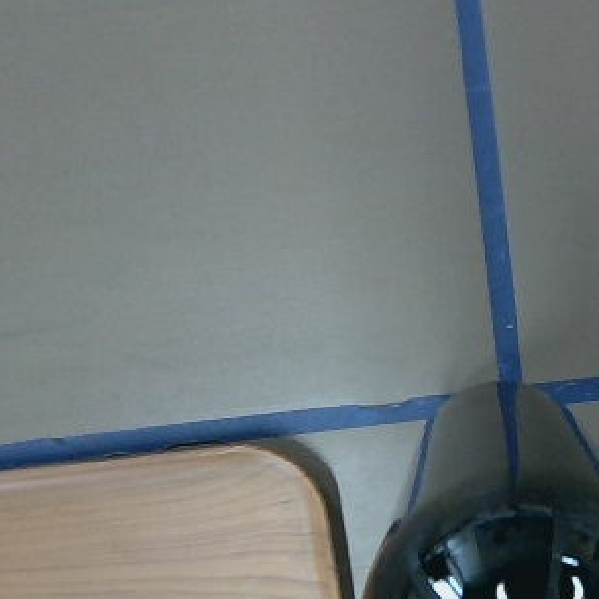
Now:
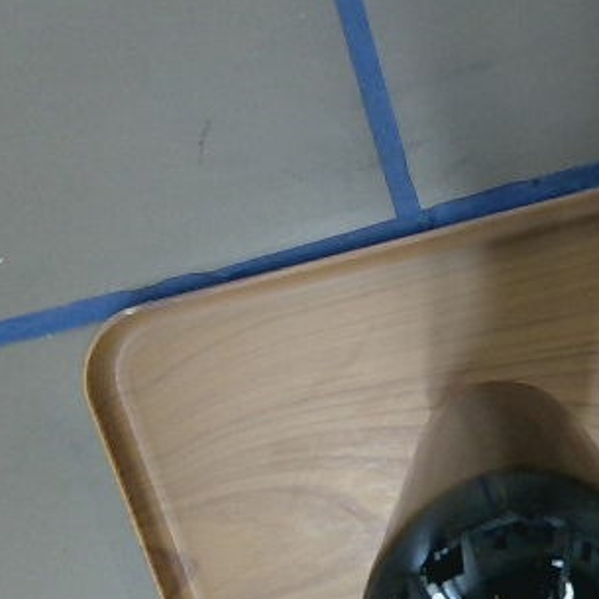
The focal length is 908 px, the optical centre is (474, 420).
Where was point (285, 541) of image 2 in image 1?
out of view
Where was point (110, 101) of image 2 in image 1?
out of view
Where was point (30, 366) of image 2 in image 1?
out of view
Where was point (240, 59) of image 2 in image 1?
out of view
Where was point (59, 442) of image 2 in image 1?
out of view
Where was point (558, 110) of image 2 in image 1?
[81, 382]
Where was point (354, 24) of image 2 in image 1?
out of view
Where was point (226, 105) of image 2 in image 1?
out of view
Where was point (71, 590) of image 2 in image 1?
out of view
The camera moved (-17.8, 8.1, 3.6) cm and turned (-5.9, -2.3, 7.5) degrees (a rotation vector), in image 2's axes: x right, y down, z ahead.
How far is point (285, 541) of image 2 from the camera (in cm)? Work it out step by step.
Same point in image 1: out of view, so can't triangulate
Estimated depth ≈ 38.3 cm
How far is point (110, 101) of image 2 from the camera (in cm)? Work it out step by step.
Same point in image 1: out of view, so can't triangulate
Estimated depth ≈ 33.7 cm
